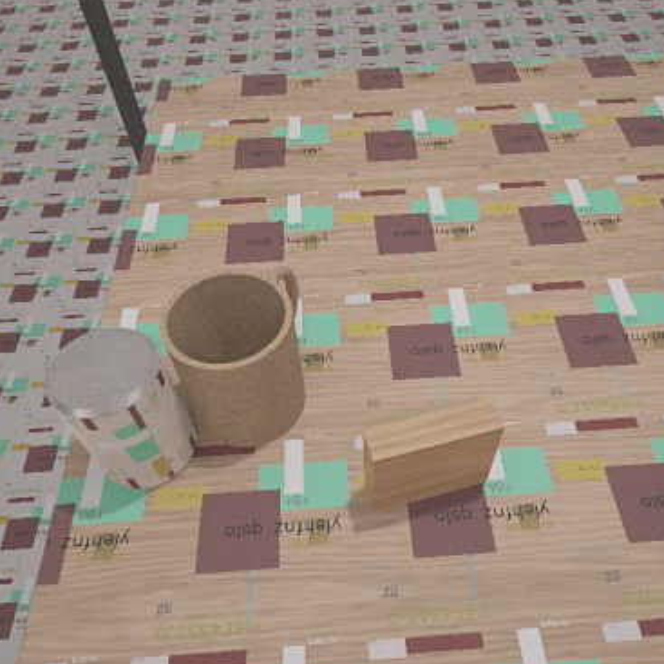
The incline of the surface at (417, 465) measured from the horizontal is 90 deg.
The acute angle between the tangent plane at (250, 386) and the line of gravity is 1 deg.
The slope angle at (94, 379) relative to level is 0 deg.
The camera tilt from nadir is 40 deg.
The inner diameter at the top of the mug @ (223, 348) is 0.08 meters.
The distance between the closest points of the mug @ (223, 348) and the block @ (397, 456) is 0.08 meters.
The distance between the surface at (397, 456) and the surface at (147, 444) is 0.17 meters.
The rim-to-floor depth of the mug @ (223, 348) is 0.10 meters.
